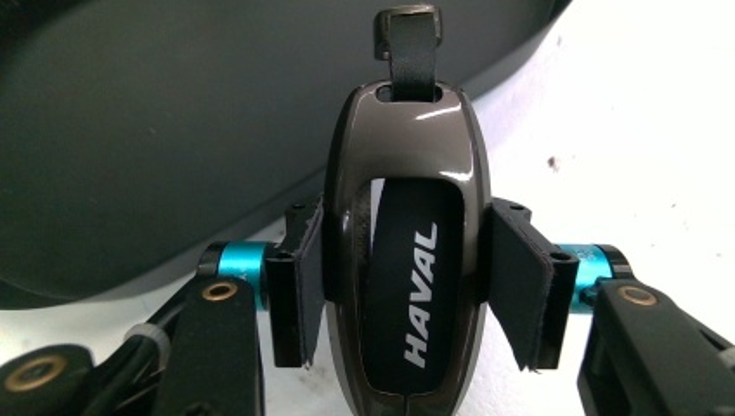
Point to a HAVAL key fob, then give the depth in cm. If it isn't there, say 'none'.

column 403, row 260, 8.2cm

Camera-to-pixel column 578, row 200 range? Answer in a sentence.

From the viewpoint of this photo, pixel column 578, row 200 is 15.5cm away.

Along the viewing direction, how far away is pixel column 205, row 45? Answer in a sentence.

From the viewpoint of this photo, pixel column 205, row 45 is 16.8cm away.

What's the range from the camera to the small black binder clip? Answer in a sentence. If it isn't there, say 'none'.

none

